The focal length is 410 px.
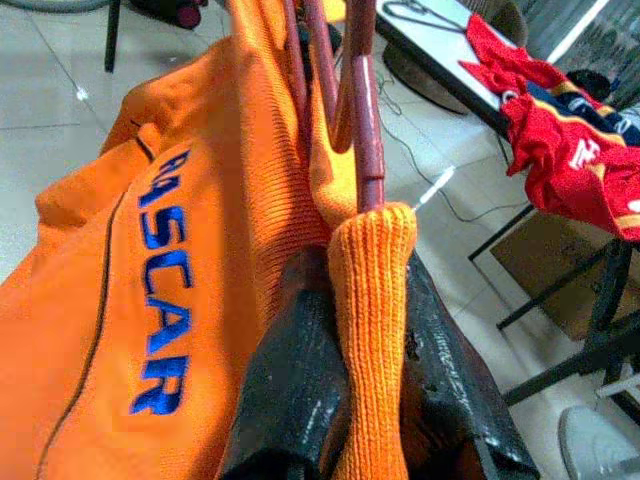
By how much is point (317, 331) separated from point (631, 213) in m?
0.71

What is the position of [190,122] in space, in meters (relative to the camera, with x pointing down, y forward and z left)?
(-0.068, 0.236, 0.077)

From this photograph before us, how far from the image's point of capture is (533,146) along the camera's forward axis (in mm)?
607

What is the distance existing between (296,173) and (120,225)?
0.12m

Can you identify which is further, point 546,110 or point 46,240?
point 546,110

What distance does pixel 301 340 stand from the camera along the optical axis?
0.06m

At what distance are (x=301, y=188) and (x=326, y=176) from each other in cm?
1.2

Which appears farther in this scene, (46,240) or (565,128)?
(565,128)

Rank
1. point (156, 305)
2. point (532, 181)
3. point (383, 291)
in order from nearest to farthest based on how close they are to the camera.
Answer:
point (383, 291)
point (156, 305)
point (532, 181)

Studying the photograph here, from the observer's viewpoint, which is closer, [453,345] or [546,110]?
[453,345]

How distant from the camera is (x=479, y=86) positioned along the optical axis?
0.70 m

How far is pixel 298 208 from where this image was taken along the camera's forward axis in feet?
0.34

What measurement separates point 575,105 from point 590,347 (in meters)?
0.45

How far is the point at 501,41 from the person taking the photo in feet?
3.03

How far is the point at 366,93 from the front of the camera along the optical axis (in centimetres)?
7.3

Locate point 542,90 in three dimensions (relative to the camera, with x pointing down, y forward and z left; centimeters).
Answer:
(-26.3, 70.6, -39.6)

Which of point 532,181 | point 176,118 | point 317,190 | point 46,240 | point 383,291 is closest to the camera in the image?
point 383,291

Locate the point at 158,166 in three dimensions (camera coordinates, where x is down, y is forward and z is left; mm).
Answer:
(-39, 217, 88)

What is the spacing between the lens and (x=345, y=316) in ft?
0.20

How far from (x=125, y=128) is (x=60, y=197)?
0.289 feet

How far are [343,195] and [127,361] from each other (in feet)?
0.36

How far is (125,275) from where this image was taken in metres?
0.17

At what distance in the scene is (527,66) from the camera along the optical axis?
0.78 m
